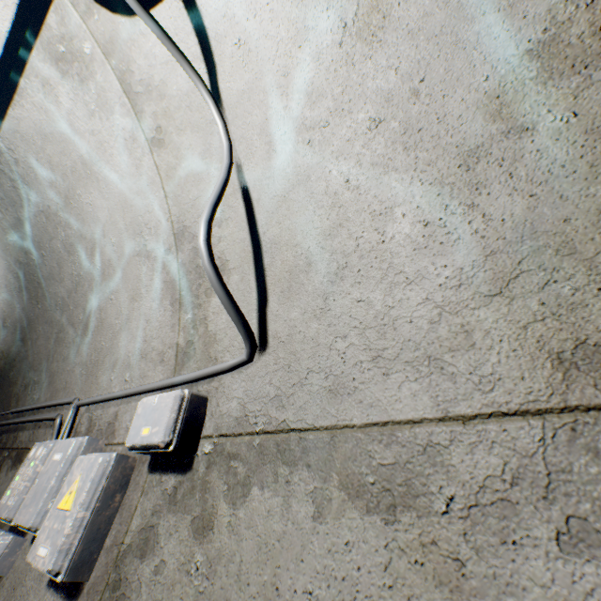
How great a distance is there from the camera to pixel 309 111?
1.17m

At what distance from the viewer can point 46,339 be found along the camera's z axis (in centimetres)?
270

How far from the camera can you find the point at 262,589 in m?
0.70

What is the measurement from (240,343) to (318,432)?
0.51 m

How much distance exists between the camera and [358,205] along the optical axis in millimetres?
1013

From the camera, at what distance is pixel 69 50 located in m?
1.72

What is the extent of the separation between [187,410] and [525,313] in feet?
3.57

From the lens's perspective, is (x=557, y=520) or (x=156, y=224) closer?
(x=557, y=520)

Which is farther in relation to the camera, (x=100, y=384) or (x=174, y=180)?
(x=100, y=384)

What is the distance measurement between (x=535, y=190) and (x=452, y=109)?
35 cm

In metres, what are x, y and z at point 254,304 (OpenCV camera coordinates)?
(-0.18, 0.02, 1.22)

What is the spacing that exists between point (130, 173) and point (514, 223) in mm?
2009

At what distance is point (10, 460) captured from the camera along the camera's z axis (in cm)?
229

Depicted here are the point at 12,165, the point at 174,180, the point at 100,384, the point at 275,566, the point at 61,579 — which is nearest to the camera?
the point at 275,566

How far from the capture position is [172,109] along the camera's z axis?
1.57m

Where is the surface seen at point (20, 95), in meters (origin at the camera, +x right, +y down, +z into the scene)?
(-1.87, -1.37, 2.00)

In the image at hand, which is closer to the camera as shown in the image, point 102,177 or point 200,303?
point 200,303

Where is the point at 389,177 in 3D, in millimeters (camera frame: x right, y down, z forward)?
(284, -395, 962)

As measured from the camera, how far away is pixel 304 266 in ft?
3.62

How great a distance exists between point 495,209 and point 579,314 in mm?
309

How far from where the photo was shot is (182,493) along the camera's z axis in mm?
1043

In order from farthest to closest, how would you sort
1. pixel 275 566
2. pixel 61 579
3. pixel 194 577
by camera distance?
pixel 61 579
pixel 194 577
pixel 275 566

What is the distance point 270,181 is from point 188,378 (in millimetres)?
907
